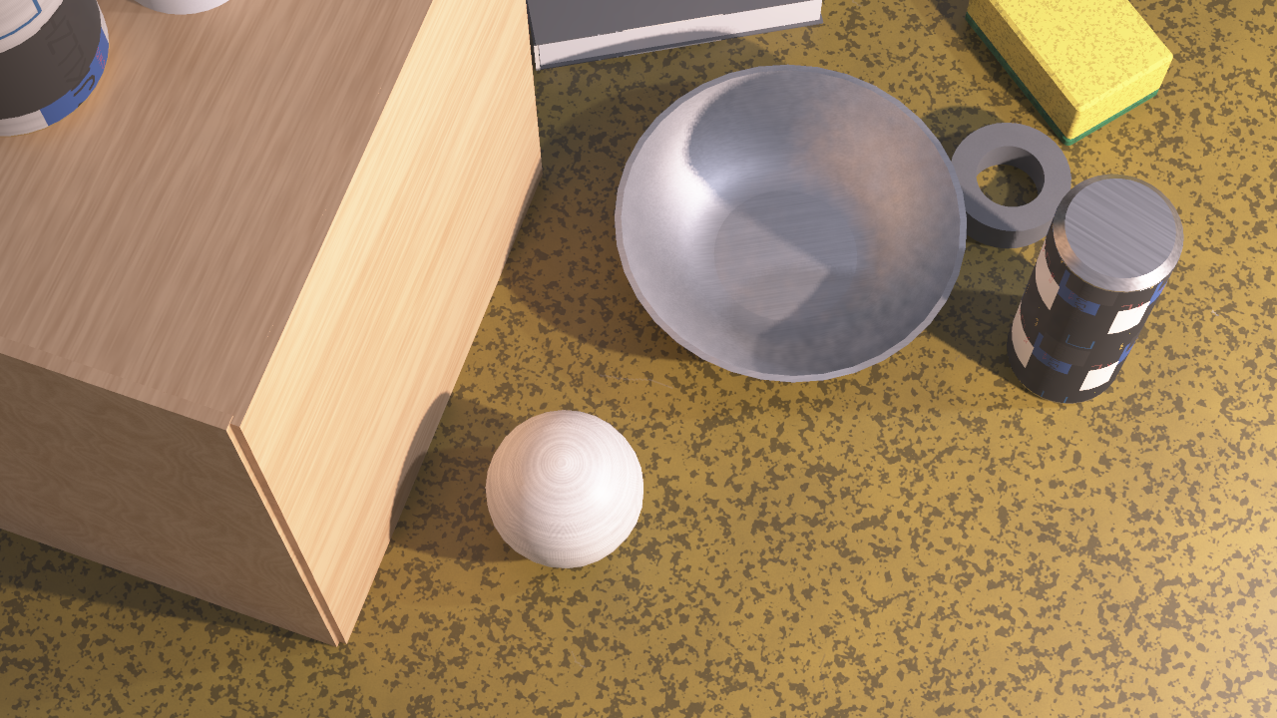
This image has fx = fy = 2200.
depth from camera for the point at 84,644
(Unit: cm) Tell me briefly. -> Its depth is about 97 centimeters.
For the bowl at 790,223 and the can at 1093,286, which is farther from the camera? Tell me briefly. -> It's the bowl.
Report the point-to-point distance between the ball at 565,489 and the can at 1093,286. (Unit: cm) Tell me briefly. -> The distance is about 23 centimeters.
